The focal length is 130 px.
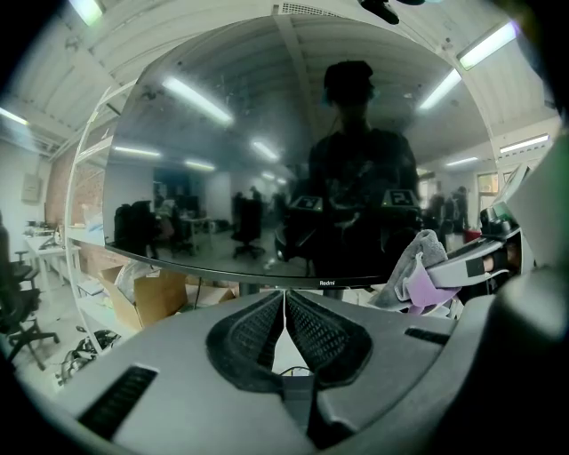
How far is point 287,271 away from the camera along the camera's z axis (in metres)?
0.205

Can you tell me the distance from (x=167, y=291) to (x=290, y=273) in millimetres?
719

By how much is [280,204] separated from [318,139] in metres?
0.128

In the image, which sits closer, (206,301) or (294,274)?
(294,274)

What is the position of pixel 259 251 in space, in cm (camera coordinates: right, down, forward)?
(-3.6, 4.5, 20.8)

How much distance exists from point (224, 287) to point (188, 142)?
3.624 ft

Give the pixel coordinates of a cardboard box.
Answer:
(152, 297)

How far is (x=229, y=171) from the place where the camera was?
8.47 inches

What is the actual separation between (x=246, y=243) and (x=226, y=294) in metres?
0.577

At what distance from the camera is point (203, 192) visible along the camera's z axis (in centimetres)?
21.9

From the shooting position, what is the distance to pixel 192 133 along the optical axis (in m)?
0.213

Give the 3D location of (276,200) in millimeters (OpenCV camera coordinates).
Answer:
(-8, -38, 213)

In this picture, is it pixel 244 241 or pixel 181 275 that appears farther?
pixel 181 275

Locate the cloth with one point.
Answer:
(412, 263)

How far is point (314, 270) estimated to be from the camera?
0.203m

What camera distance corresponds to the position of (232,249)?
0.210 meters

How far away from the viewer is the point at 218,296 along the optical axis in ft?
2.729

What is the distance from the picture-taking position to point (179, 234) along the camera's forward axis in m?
0.217
